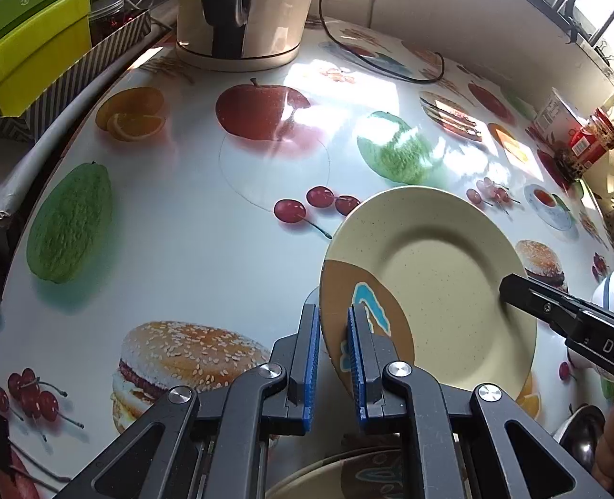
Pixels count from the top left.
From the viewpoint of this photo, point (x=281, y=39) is 9.3 inches away.
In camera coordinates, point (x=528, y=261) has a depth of 8.8 inches.
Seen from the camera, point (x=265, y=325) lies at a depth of 6.1 inches.
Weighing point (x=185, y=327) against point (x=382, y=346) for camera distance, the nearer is point (x=382, y=346).
